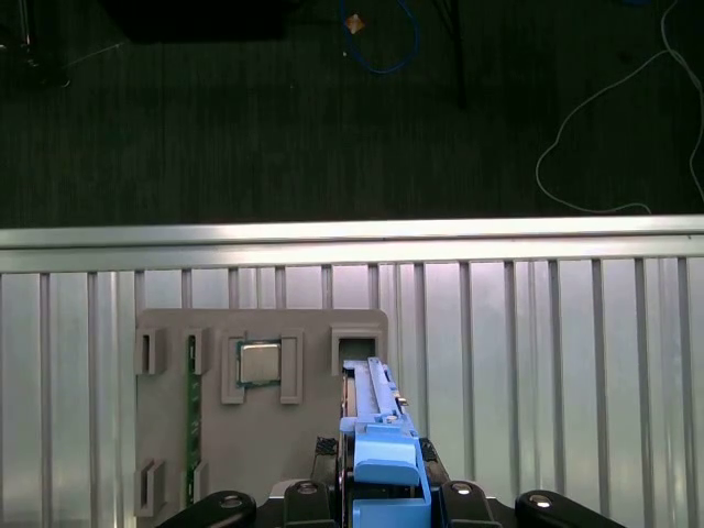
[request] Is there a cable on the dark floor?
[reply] Yes, there is.
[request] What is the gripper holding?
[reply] The gripper doesn't clearly appear to be holding anything, though its blue fingers reach over the edge of the grey fixture.
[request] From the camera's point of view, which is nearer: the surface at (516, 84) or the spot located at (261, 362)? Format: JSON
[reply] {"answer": "spot located at (261, 362)"}
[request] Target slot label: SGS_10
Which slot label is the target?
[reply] The target slot label is SGS_10.
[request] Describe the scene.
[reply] A gripper with blue fingers and black parts reaches over a grey fixture on a ribbed metal surface. The fixture holds a square metal-topped chip and a narrow green circuit board. Beyond the metal edge is a dark floor with a blue cable and a pale cable lying on it.
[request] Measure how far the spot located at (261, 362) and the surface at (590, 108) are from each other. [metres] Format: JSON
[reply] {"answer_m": 1.284}
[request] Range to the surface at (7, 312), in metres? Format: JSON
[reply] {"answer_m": 0.361}
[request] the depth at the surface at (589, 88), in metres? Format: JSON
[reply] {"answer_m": 1.241}
